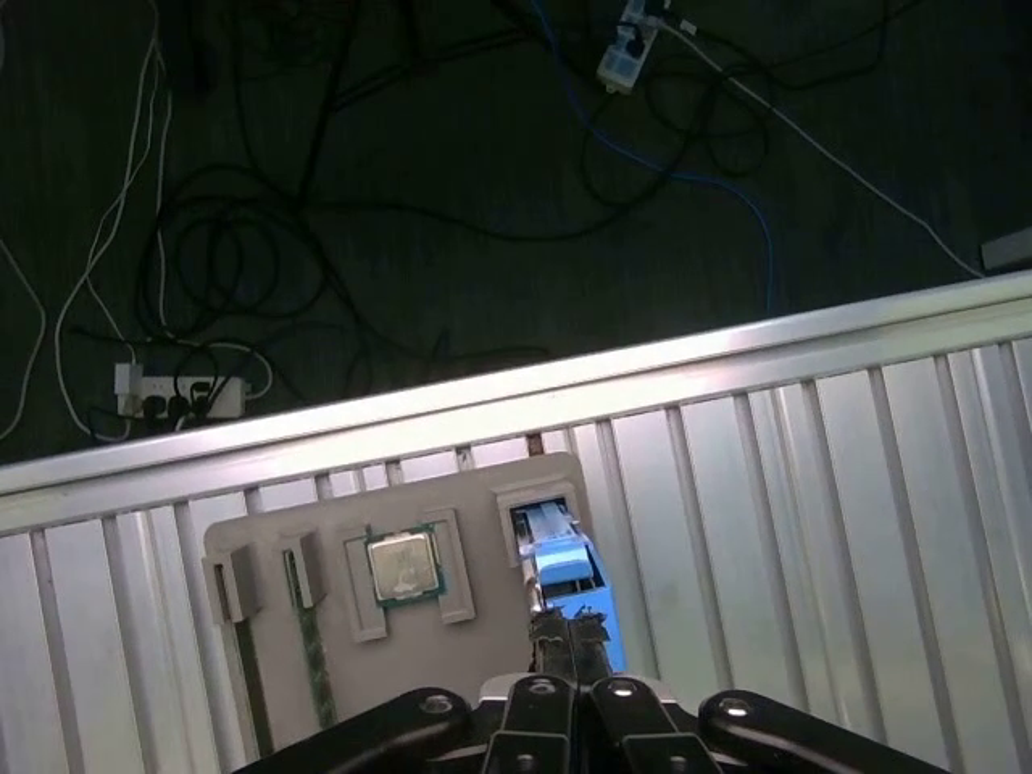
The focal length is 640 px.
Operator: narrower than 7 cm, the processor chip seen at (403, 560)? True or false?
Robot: True.
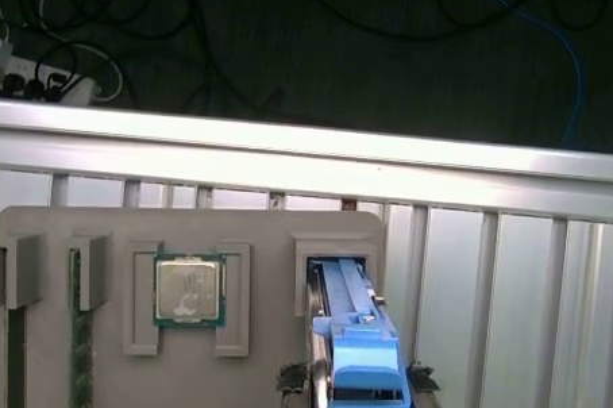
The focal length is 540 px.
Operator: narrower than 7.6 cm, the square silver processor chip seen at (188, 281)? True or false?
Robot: True.
